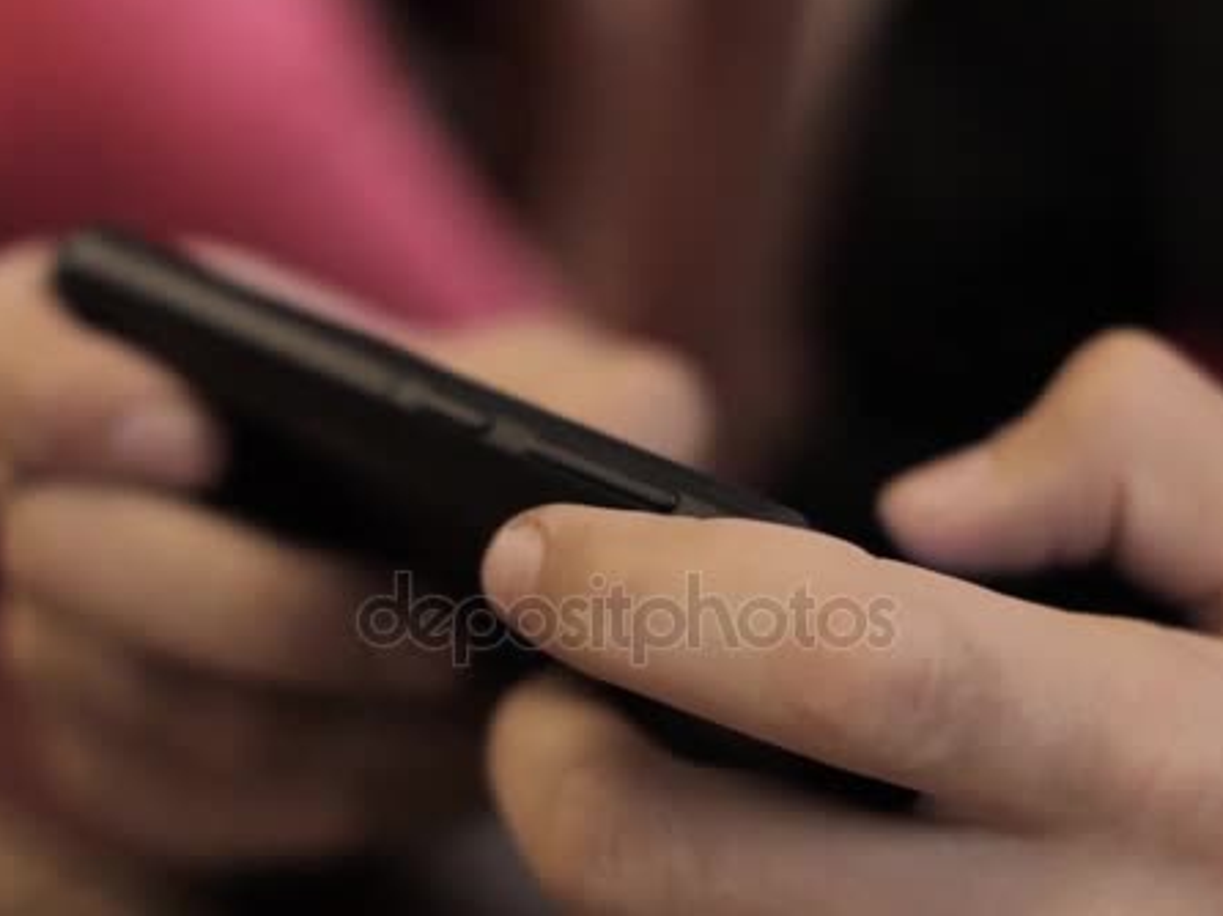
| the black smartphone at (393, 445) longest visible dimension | 130 millimetres |
